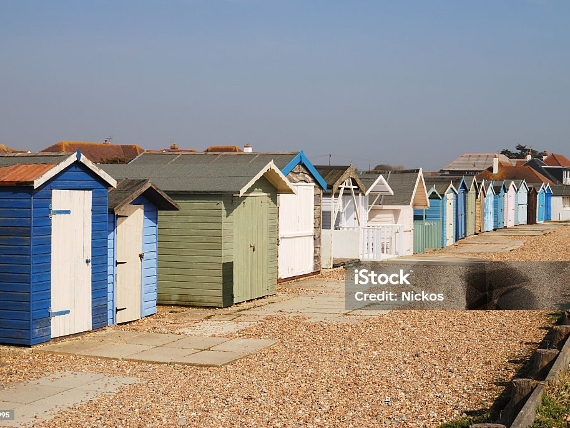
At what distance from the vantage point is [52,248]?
10.4m

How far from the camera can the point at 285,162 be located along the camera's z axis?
60.3ft

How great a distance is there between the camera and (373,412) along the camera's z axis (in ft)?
24.3

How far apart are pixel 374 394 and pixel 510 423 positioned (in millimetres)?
1990

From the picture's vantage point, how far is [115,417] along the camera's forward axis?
23.7 feet

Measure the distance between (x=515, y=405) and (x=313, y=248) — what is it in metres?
13.6

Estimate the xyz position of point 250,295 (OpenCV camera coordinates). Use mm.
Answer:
(-724, 1724, 15482)

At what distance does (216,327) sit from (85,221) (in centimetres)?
295

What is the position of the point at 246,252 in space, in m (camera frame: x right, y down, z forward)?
(-0.79, 0.80, 15.22)

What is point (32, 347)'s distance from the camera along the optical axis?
1009cm

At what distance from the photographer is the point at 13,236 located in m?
10.1

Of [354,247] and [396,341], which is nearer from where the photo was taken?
[396,341]

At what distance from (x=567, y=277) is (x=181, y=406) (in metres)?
14.2

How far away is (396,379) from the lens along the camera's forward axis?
8691 millimetres

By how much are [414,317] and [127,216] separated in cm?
546

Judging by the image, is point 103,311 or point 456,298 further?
point 456,298

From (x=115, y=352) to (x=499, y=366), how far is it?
5101 mm

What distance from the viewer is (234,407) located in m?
7.58

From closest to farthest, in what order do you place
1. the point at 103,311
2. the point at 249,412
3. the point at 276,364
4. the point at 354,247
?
the point at 249,412, the point at 276,364, the point at 103,311, the point at 354,247

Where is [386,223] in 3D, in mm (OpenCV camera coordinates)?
(3725, 366, 26902)

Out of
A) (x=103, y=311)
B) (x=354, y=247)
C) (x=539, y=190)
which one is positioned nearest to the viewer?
(x=103, y=311)

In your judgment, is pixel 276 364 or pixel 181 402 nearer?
pixel 181 402

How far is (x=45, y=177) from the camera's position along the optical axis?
33.2 ft
